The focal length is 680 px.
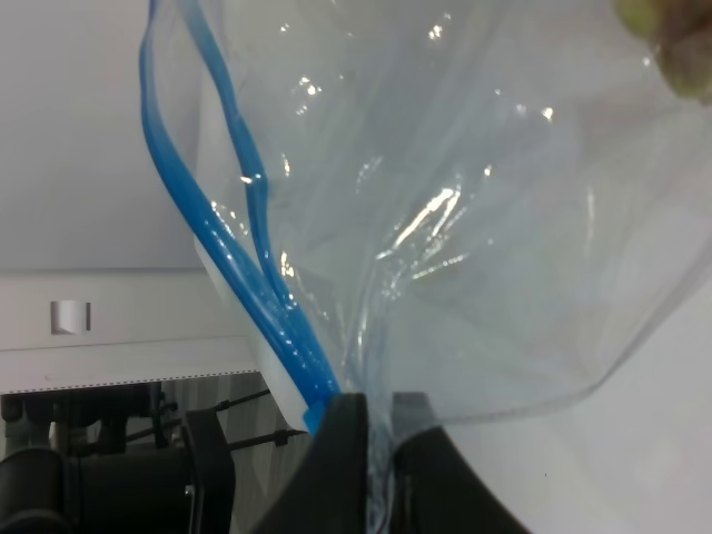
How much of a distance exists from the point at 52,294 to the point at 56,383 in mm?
164

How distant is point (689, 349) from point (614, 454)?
0.11 meters

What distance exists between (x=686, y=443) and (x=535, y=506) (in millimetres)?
77

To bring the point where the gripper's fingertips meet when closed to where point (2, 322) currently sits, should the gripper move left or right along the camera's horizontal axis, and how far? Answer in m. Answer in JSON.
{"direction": "left", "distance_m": 0.517}

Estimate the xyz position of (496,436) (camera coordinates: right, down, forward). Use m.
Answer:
(0.055, 0.068, 0.272)

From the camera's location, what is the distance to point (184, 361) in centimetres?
111.9

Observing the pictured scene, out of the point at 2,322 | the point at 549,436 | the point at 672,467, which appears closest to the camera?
the point at 672,467

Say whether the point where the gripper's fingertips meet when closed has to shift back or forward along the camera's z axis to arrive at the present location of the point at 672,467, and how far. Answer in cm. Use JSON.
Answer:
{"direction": "back", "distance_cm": 2.6}

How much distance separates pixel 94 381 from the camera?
108.0 cm

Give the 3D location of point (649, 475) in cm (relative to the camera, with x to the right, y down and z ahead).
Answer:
(4.0, 2.8, 9.3)

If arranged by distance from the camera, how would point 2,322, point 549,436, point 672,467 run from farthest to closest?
point 2,322 → point 549,436 → point 672,467

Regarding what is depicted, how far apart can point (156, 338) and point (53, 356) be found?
0.15 meters

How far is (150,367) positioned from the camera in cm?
110.7

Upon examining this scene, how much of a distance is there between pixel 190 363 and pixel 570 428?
958mm

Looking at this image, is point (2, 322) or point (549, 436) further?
point (2, 322)

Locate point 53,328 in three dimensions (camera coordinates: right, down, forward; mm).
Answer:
(-465, 93, 1046)

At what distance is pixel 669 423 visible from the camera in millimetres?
199

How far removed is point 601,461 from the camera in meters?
0.11

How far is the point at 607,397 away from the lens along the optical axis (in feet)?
0.72

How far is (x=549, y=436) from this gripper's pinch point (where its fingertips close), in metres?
0.14

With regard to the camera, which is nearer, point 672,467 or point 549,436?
point 672,467

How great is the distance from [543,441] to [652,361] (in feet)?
0.20

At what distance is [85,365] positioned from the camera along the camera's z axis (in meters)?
1.08

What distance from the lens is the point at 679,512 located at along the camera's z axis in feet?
0.28

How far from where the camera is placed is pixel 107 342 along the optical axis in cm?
109.8
